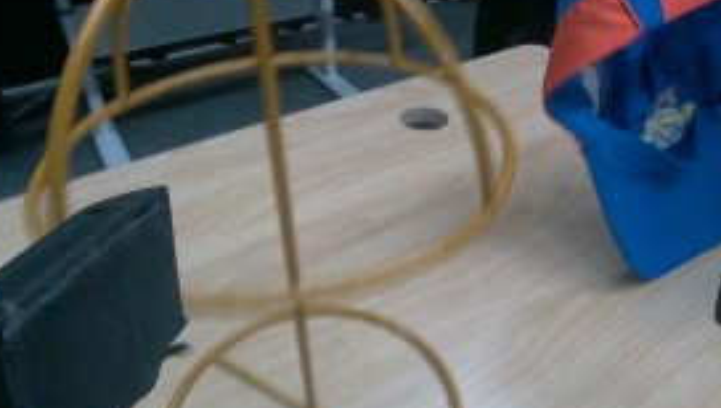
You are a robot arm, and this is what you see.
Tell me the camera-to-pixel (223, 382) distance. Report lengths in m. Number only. 0.34
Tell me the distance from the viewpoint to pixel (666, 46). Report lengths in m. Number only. 0.36
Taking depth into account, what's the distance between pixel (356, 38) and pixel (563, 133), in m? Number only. 1.89
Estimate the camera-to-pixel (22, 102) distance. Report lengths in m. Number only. 1.86
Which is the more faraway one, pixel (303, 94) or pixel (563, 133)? pixel (303, 94)
